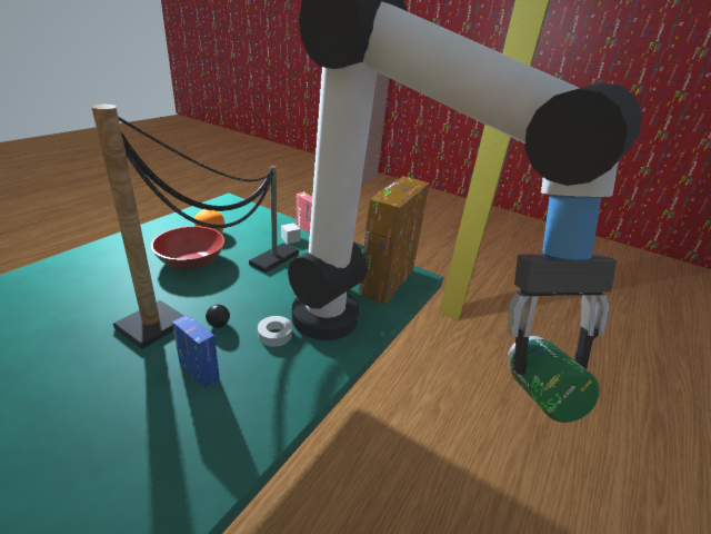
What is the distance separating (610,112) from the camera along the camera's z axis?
0.412 m

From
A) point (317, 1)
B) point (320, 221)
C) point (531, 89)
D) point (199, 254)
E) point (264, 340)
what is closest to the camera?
point (531, 89)

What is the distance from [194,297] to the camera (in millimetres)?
842

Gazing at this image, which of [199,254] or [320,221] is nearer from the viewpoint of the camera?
[320,221]

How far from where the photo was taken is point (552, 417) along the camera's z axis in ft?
1.676

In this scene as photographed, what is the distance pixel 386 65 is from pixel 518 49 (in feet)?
4.532

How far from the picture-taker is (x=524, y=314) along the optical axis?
529 mm

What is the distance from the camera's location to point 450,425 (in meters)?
1.699

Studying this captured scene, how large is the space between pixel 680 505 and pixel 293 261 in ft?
5.639

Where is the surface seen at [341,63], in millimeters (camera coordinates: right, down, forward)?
(-17, -251, 516)

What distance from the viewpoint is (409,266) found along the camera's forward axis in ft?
3.138

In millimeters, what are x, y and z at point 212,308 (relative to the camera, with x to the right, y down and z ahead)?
(-258, 75, 753)

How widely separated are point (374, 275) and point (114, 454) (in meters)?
0.523

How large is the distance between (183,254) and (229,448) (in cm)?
53.6

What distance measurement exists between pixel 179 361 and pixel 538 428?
1562 millimetres

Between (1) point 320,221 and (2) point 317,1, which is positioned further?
(1) point 320,221

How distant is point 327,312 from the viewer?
0.763m

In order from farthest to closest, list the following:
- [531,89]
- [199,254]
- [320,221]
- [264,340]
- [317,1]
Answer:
[199,254], [264,340], [320,221], [317,1], [531,89]

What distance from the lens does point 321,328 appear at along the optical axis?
2.457 ft

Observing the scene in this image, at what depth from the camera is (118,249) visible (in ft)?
3.173

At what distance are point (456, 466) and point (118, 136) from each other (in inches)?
59.43

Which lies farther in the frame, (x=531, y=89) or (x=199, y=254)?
(x=199, y=254)

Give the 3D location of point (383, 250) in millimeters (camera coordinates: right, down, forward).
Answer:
(56, -32, 818)
